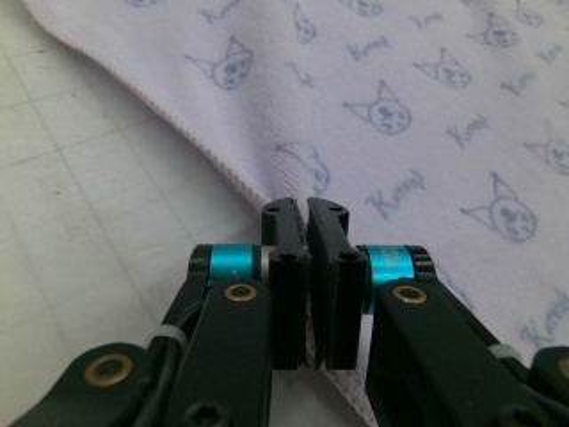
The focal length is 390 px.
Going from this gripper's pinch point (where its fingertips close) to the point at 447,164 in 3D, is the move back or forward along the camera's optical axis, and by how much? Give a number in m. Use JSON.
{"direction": "forward", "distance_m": 0.039}

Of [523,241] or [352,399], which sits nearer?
[352,399]

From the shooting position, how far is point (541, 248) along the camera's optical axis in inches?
5.39

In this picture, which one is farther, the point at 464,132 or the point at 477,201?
the point at 464,132

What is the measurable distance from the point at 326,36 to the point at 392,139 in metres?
0.064

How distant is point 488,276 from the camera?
0.119 meters

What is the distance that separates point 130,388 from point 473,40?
0.779 feet

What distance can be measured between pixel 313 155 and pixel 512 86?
134 mm

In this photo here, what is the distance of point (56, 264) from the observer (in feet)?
0.326

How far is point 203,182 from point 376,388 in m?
0.078

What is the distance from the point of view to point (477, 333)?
6.7 cm

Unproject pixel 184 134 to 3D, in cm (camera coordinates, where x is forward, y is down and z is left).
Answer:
(11.8, -2.5, 3.1)

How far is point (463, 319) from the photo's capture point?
7.1 cm

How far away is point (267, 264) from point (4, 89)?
0.115 meters

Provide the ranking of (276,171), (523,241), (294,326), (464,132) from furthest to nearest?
(464,132) → (523,241) → (276,171) → (294,326)

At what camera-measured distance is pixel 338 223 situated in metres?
0.089

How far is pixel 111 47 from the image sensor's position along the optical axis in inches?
5.28

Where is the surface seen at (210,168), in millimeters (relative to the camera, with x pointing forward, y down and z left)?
(116, -14, 22)

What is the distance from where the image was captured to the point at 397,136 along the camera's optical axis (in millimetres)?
156

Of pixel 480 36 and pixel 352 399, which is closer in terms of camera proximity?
pixel 352 399

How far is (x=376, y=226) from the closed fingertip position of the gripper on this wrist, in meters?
0.025

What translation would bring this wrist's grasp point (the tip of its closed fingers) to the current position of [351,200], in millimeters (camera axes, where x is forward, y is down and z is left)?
(8, -12, -17)

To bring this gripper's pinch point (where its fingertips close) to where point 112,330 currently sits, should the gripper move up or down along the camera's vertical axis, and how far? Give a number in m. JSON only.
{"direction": "down", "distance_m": 0.022}

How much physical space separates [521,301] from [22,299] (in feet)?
0.452

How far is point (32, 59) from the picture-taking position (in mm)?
135

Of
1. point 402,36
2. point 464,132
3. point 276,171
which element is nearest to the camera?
point 276,171

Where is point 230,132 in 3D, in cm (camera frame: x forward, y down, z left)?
(12.4, -2.6, 1.8)
